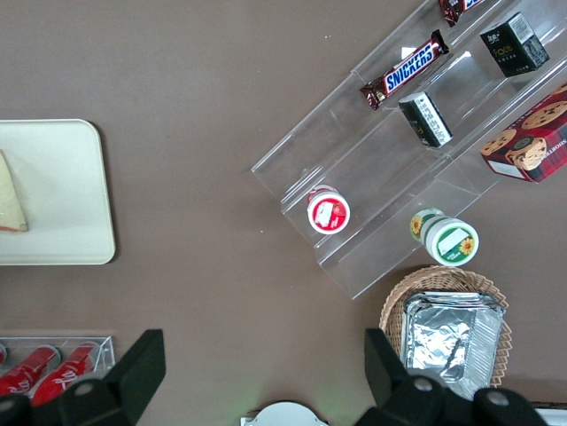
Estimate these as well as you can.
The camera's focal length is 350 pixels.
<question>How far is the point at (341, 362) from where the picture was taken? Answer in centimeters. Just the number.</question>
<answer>69.9</answer>
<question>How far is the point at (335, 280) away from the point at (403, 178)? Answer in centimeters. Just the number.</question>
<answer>21.8</answer>
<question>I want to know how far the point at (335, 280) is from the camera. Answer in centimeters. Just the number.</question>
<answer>64.7</answer>
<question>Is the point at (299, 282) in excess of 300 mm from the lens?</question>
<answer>yes</answer>
